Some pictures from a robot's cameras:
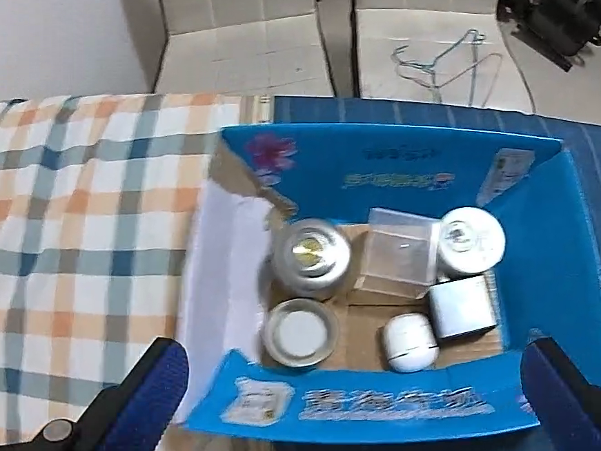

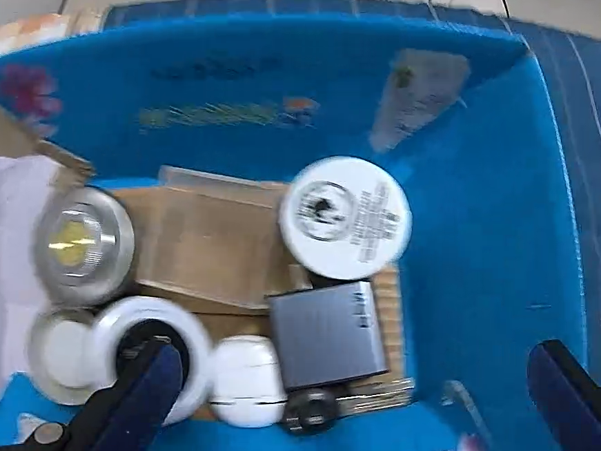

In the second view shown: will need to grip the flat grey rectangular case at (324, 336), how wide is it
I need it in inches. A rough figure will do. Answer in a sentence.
From the image, the width of the flat grey rectangular case at (324, 336) is estimated at 2 in.
